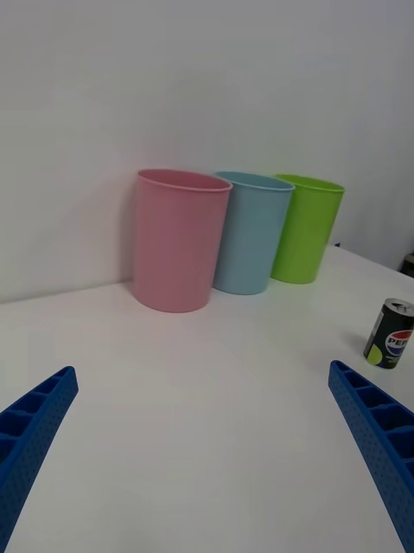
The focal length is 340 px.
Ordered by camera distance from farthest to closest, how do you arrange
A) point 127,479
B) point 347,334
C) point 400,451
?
point 347,334 → point 127,479 → point 400,451

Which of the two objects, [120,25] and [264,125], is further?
[264,125]

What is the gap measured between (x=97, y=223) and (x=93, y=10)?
0.30 meters

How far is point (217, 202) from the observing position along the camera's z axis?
1.660 ft

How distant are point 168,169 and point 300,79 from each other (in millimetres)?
352

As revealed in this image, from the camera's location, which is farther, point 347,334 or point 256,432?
point 347,334

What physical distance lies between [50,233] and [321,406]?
1.550ft

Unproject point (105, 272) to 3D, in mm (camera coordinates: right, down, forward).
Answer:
(-188, -8, 630)

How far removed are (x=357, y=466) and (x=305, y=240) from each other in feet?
1.45

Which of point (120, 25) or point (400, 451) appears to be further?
point (120, 25)

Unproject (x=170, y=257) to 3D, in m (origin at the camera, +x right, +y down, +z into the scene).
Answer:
(-0.056, -0.030, 0.529)

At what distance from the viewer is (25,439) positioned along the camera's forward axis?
10.5 cm

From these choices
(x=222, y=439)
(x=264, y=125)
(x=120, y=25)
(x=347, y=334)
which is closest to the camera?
(x=222, y=439)

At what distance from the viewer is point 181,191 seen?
0.47 metres

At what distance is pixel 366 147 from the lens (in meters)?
0.95

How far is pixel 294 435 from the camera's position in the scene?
0.38m

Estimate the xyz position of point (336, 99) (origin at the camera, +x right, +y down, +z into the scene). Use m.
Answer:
(0.307, -0.418, 0.800)

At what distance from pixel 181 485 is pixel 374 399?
256 millimetres

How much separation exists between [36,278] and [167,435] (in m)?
0.35

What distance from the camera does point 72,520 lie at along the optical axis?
0.915 ft

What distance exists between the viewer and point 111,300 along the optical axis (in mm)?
590

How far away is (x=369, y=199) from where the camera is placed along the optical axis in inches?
42.55

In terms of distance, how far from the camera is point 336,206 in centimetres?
68.1
